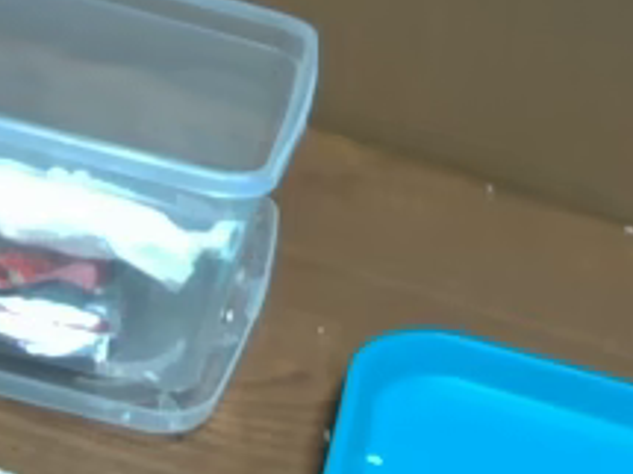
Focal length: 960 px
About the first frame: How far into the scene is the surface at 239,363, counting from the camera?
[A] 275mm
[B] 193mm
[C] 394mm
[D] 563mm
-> C
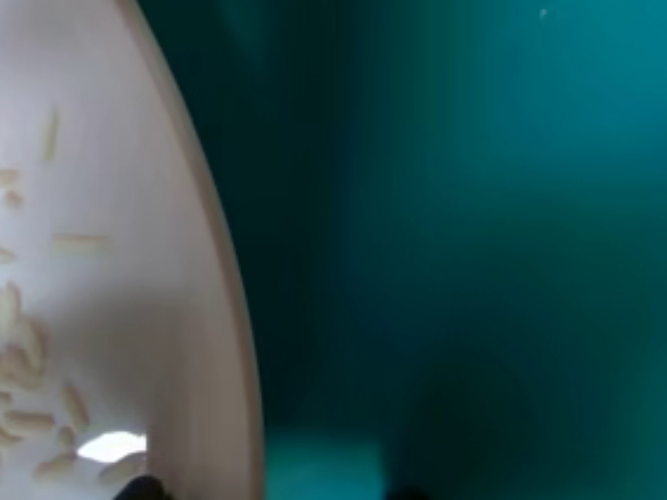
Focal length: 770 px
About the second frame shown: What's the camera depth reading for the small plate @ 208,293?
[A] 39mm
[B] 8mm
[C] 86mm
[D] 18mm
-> C
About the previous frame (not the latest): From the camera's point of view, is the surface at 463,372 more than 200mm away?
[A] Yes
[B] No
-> A
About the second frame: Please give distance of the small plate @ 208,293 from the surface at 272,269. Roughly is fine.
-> 9mm
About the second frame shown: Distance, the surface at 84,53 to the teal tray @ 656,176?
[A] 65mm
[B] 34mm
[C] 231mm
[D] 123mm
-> A
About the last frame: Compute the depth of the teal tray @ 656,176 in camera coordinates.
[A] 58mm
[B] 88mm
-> B
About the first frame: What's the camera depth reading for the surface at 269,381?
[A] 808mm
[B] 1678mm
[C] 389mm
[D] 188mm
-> C
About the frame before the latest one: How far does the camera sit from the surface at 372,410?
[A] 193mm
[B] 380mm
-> B
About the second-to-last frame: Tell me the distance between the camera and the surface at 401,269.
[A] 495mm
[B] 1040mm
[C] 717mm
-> A
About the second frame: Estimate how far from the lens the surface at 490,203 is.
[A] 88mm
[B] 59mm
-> A
